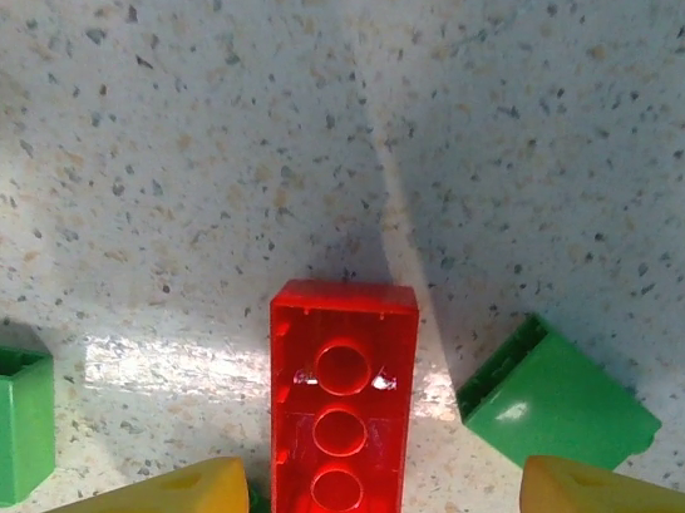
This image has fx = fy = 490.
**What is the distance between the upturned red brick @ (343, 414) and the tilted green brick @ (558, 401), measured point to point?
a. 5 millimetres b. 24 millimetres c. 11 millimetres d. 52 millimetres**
d

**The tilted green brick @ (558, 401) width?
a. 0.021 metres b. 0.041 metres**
b

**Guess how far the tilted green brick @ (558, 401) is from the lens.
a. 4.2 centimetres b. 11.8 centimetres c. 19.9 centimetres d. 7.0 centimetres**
b

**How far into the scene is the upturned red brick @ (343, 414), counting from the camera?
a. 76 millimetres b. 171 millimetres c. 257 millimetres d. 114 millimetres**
d

